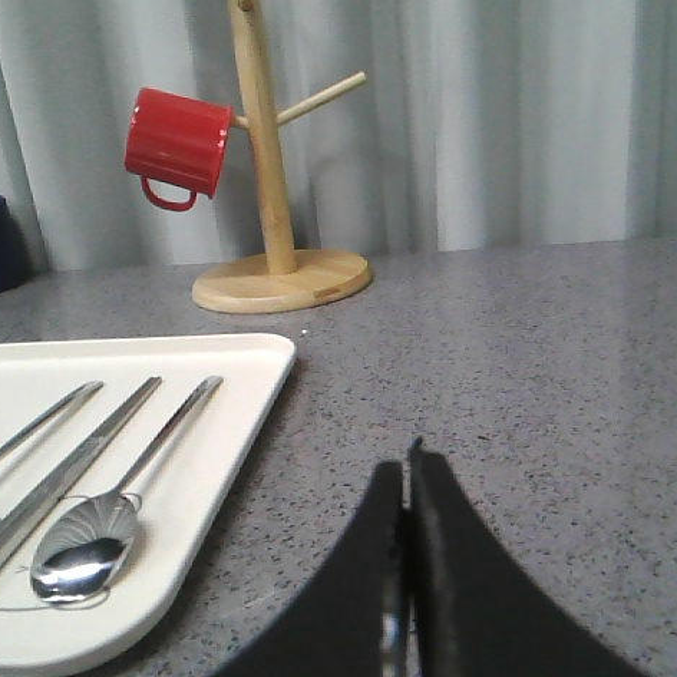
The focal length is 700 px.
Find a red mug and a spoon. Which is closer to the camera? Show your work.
Red mug: pixel (178, 132), depth: about 50.9 cm
Spoon: pixel (82, 551), depth: about 26.9 cm
Compare the depths: 26.9 < 50.9
Answer: spoon
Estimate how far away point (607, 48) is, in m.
0.602
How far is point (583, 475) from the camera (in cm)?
30.7
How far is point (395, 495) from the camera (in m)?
0.098
